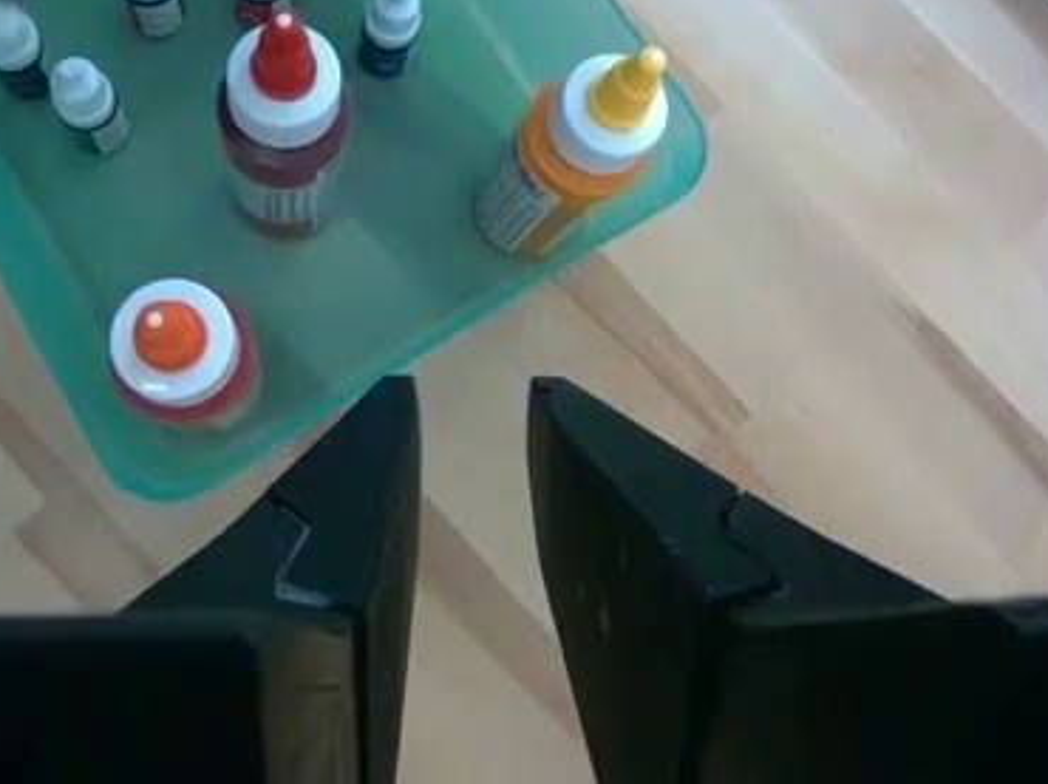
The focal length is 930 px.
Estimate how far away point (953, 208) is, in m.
0.338
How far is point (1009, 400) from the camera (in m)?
0.324
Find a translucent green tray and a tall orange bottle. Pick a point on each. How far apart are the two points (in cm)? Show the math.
Translucent green tray: pixel (89, 222), depth: about 30.1 cm
Tall orange bottle: pixel (593, 128), depth: about 22.3 cm
Difference in the image plane: about 14.9 cm
Depth difference = 30.1 - 22.3 = 7.8 cm
Straight-line distance = sqrt(difference in the image plane^2 + depth difference^2) = sqrt(14.9^2 + 7.8^2) = 16.8 cm
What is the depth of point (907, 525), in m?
0.310
